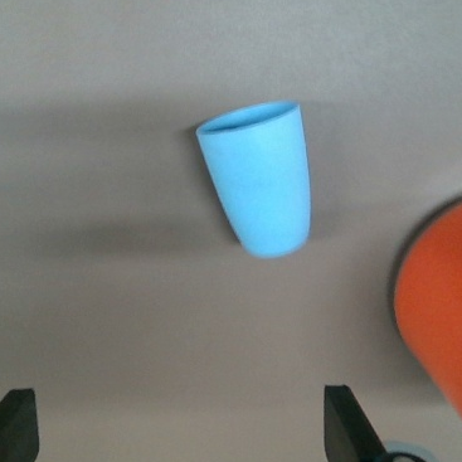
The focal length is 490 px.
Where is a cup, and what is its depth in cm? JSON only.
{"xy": [261, 178], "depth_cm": 34.2}
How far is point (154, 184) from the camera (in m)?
0.41
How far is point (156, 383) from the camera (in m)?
0.46
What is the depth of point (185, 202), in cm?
40.9
